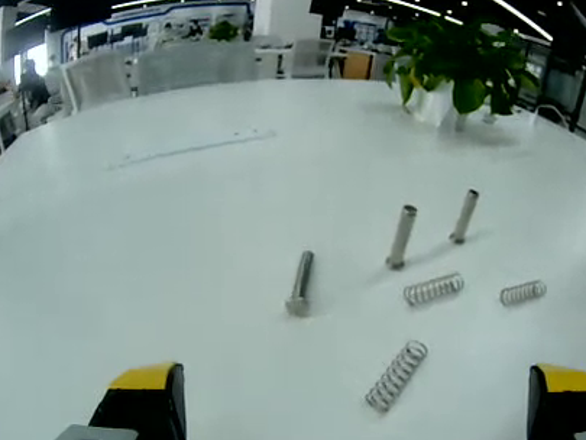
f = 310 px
Need to know if the spot at pixel (468, 424) is further from the camera than the spot at pixel (146, 236). True or false?
Answer:
False
Identify whichever of the spot at pixel (295, 25) and the spot at pixel (178, 107) lies farther from the camera.
Answer:
spot at pixel (295, 25)
Could you estimate how far the spot at pixel (337, 329) is from the camera (millimetres)? Leave out the unit.
Answer:
203
The spot at pixel (261, 385) is how far from the spot at pixel (337, 329) (millimetres)? Leave out the unit.
Answer:
68
Checking: how far is the spot at pixel (468, 424) from the spot at pixel (178, 107) (millimetres)? Leave out the unit.
Answer:
832
